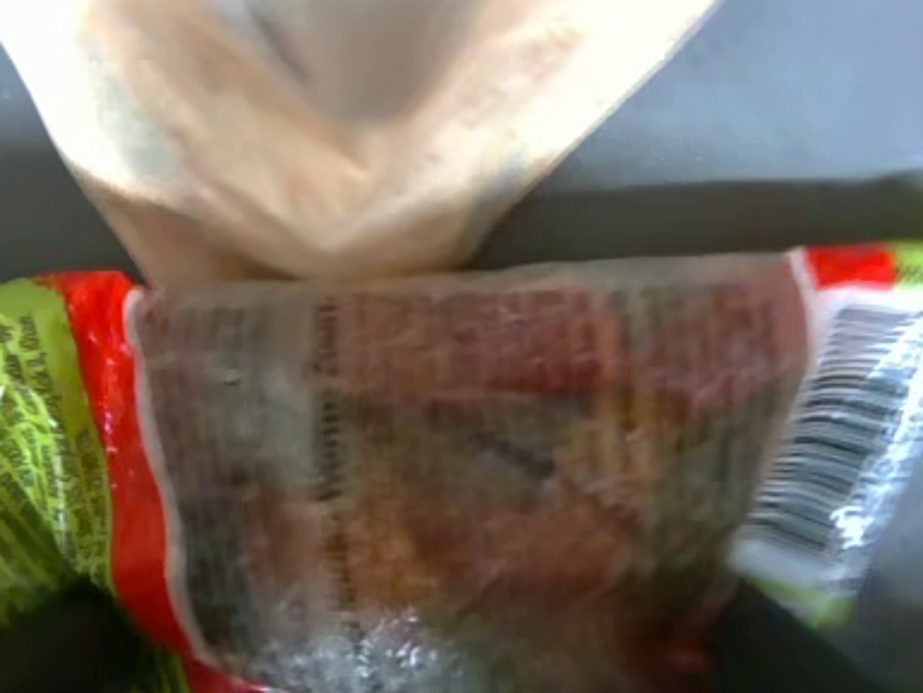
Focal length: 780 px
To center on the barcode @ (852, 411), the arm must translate right.
